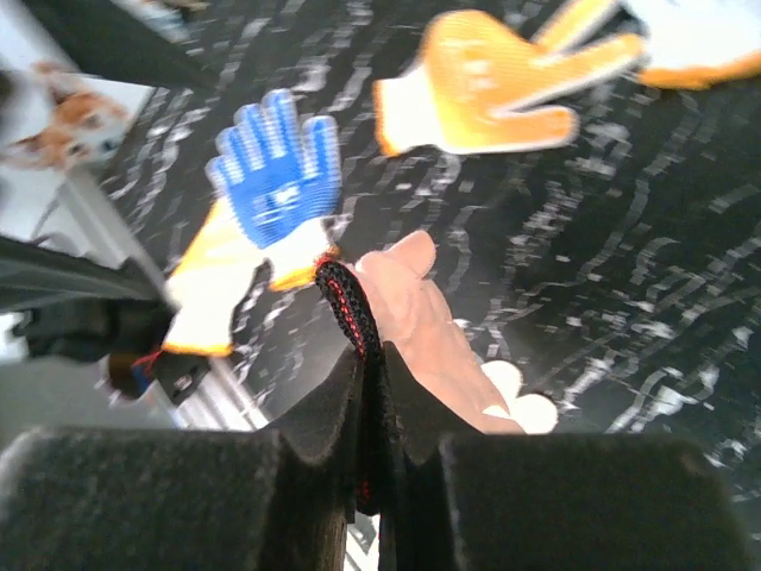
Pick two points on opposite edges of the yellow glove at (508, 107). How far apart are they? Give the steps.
True span ≈ 10.4 cm
Endpoints: (507, 28), (509, 152)
Apparent span = √((509 - 507)² + (152 - 28)²) = 124 px
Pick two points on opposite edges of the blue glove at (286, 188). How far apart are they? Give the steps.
True span ≈ 12.3 cm
Endpoints: (236, 217), (339, 159)
Apparent span = √((339 - 236)² + (217 - 159)²) = 118 px
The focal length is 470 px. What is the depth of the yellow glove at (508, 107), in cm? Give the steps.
Depth = focal length × true span / apparent span = 470 × 10.4 / 124 = 39.4 cm
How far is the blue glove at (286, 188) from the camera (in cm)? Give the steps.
Depth = focal length × true span / apparent span = 470 × 12.3 / 118 = 49.0 cm
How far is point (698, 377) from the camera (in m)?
0.308
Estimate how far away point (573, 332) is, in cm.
34.7
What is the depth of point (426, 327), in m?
0.195
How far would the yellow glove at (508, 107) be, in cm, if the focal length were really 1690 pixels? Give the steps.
Depth = focal length × true span / apparent span = 1690 × 10.4 / 124 = 141.7 cm
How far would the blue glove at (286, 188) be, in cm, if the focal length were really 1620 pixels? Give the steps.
Depth = focal length × true span / apparent span = 1620 × 12.3 / 118 = 168.9 cm
